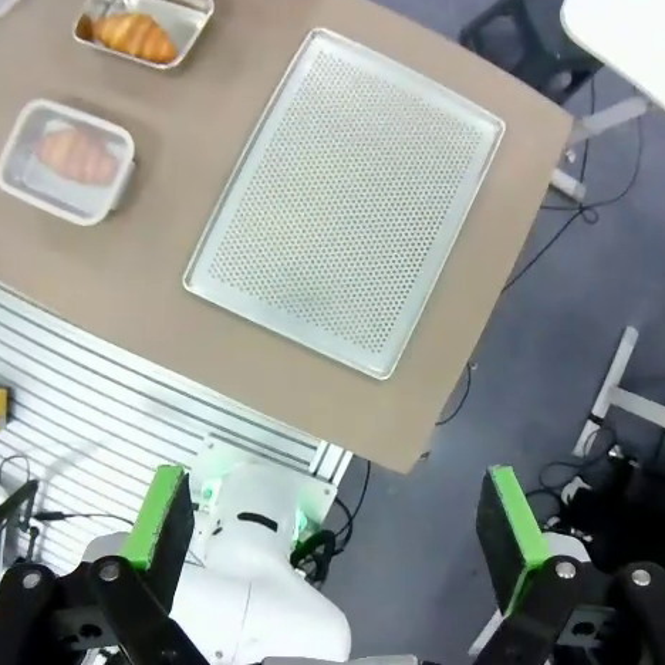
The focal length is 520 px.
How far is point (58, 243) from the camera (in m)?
0.65
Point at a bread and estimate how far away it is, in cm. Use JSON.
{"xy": [74, 154], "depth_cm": 63.0}
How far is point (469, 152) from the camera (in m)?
0.68
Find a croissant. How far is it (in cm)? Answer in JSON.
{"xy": [131, 33], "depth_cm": 57.2}
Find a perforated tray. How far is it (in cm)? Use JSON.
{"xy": [337, 220], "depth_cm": 67.4}
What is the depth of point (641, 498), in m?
1.69
